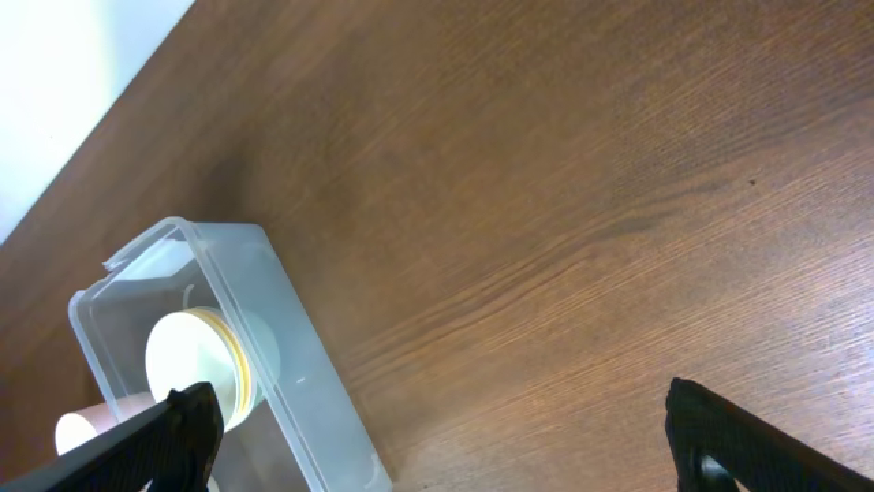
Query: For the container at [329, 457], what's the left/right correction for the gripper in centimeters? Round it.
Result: Left by 9 centimetres
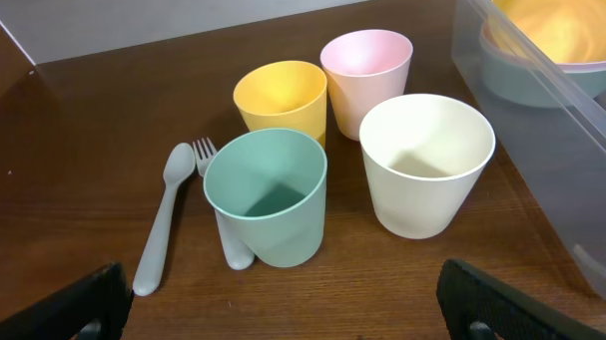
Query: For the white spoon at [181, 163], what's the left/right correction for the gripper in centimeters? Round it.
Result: Left by 11 centimetres
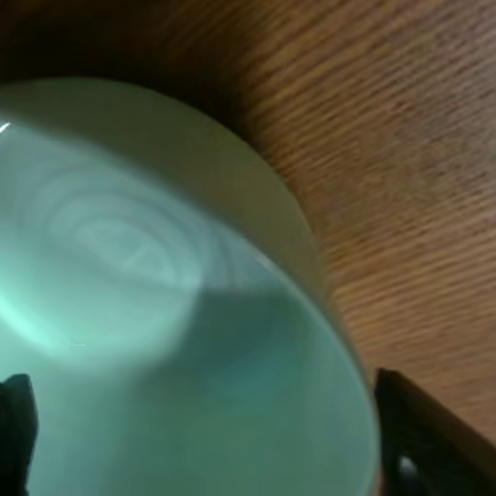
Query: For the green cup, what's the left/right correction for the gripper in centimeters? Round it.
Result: Left by 4 centimetres
